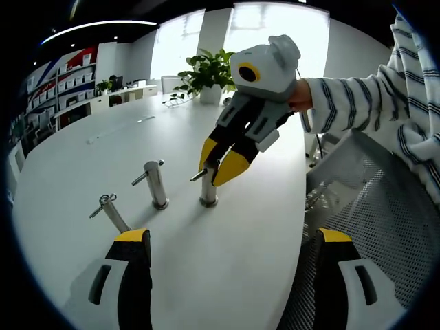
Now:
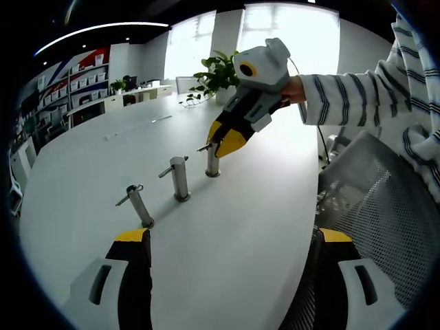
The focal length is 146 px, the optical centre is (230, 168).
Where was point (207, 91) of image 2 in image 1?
[191, 90]
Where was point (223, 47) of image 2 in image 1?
[209, 45]
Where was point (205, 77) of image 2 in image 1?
[189, 76]
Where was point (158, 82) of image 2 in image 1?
[144, 81]
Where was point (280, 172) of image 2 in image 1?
[266, 173]
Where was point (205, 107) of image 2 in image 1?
[190, 107]
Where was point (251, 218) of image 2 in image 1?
[235, 225]
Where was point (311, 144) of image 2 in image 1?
[297, 143]
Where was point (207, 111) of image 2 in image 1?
[192, 110]
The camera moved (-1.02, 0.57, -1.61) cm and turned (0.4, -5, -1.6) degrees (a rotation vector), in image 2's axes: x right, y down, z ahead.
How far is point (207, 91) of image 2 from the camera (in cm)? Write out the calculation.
Same point in image 1: (191, 90)
Lens distortion: too large to triangulate
Depth by eye ~ 72.5 cm
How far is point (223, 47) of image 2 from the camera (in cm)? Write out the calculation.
Same point in image 1: (209, 45)
Lens distortion: too large to triangulate
Depth by eye ~ 208.0 cm
